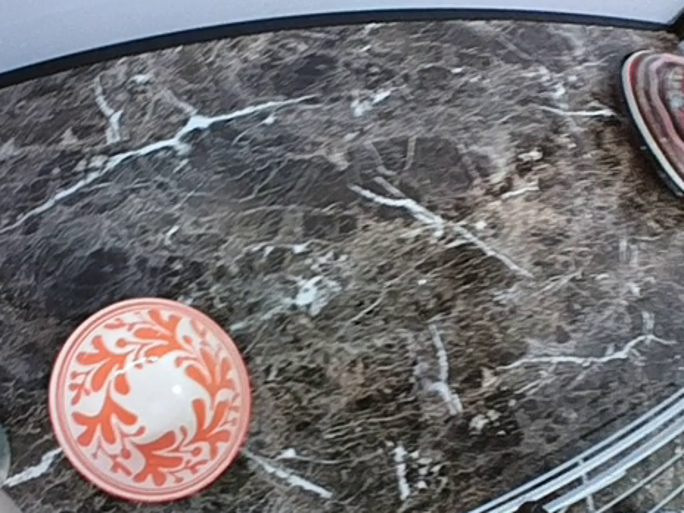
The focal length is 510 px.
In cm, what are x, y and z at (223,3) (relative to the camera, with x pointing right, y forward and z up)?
(-10.2, 41.0, 22.9)

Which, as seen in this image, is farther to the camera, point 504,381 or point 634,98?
point 634,98

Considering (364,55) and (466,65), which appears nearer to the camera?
(364,55)

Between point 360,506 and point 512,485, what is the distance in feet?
0.405

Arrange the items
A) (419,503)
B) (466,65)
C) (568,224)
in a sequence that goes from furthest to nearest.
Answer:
(466,65) > (568,224) > (419,503)

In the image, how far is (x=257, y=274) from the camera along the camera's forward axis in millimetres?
353

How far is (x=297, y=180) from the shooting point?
0.385m

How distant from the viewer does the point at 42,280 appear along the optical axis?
1.022ft

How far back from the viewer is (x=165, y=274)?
0.336m

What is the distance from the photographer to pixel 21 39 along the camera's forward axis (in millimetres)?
344

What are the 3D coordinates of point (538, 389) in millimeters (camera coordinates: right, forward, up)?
(161, 380, -105)

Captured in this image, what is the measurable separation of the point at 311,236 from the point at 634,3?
24.81 inches

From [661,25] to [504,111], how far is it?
1.618 feet

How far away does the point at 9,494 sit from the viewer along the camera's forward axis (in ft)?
0.850

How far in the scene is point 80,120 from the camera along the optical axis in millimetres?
356

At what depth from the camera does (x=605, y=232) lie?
1.484ft

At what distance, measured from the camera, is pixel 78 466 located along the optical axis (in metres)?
0.231

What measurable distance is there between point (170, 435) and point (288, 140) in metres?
0.238

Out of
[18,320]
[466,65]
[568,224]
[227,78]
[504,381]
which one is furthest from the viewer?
[466,65]

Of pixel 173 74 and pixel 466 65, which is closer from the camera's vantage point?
pixel 173 74

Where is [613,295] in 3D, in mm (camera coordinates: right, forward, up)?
(257, 431, -34)

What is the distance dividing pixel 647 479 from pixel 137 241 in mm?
485

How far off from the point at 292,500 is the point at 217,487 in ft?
0.167
